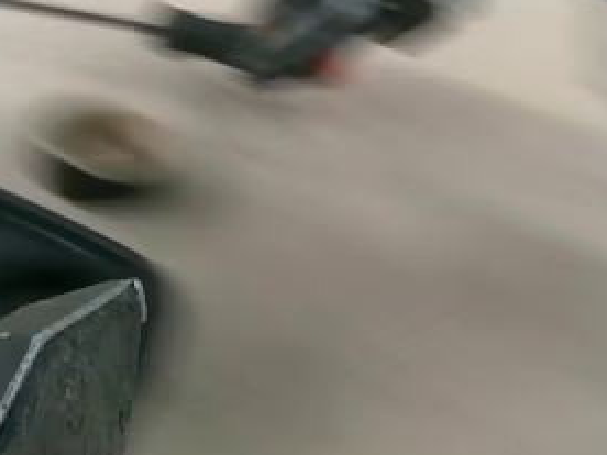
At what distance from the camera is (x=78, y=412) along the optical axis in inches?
3.17

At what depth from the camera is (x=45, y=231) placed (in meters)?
0.272

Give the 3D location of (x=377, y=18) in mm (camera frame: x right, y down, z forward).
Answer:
(31, -86, 361)

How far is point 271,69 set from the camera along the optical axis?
1.283ft

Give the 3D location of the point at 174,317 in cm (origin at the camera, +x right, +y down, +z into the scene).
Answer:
(-4.2, 3.0, 29.0)

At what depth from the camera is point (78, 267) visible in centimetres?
26.6

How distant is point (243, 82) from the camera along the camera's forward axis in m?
0.426

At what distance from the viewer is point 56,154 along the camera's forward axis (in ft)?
1.068

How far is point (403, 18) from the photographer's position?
0.359 meters

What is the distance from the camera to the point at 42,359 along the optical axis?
0.073 meters

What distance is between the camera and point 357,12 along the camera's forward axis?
0.361m
